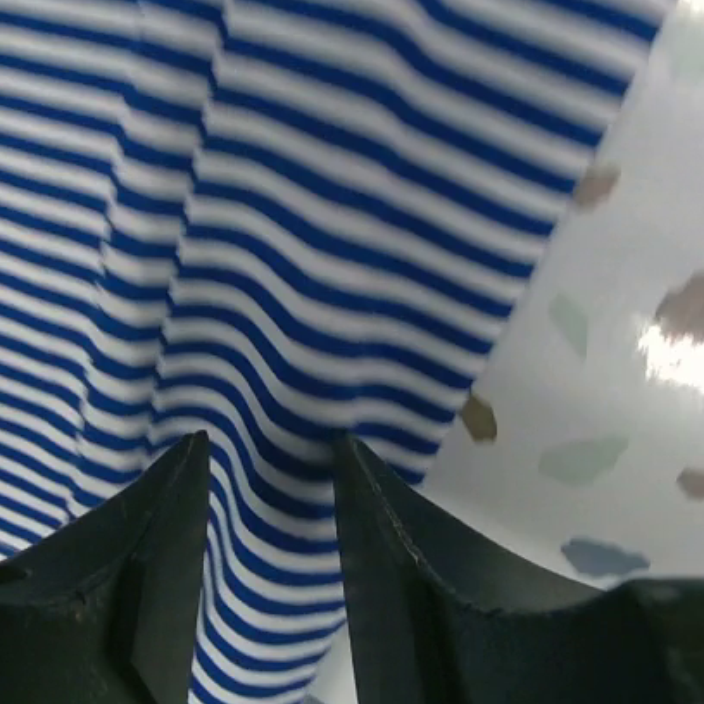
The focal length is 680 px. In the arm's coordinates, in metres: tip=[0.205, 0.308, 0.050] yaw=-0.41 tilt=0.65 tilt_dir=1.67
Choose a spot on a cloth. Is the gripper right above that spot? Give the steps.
Cloth: at (240, 194)
Where the gripper would land: (298, 418)
Offset right in the image ≈ -0.016 m
Offset up in the image ≈ 0.053 m
Image right, in the arm's axes = (cos(yaw), sin(yaw)) = (cos(-0.41), sin(-0.41)) = (0.917, -0.399)
Image up, in the arm's axes = (-sin(yaw), cos(yaw)) = (0.399, 0.917)
Move = offset right · image right + offset up · image up = -0.016 · (0.917, -0.399) + 0.053 · (0.399, 0.917) = (0.006, 0.055) m
New position = tip + move = (0.205, 0.308) + (0.006, 0.055) = (0.211, 0.363) m
Length of the move = √(0.006² + 0.055²) = 0.055 m
Lined up (within 0.02 m)? 0.055 ≥ 0.02, so no
